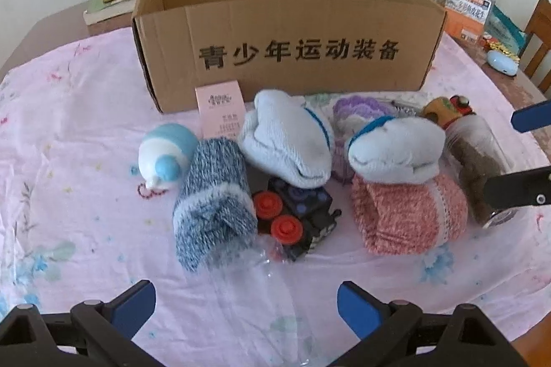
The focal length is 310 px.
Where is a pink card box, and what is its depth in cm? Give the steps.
Location: (220, 108)
Edges: (199, 114), (245, 108)
Span in the image = √((245 − 199)² + (114 − 108)²) = 46 px
Real span ≈ 3.7 cm
Depth = focal length × real span ÷ span in the image = 310 × 3.7 ÷ 46 = 24.9 cm
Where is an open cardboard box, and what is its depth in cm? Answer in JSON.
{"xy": [292, 52], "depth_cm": 24.3}
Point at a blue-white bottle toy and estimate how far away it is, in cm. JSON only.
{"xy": [165, 152], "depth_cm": 20.4}
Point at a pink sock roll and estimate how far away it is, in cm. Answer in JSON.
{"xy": [409, 219], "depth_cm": 17.9}
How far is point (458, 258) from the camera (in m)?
0.193
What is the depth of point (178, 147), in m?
0.207
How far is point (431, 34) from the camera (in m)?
0.228
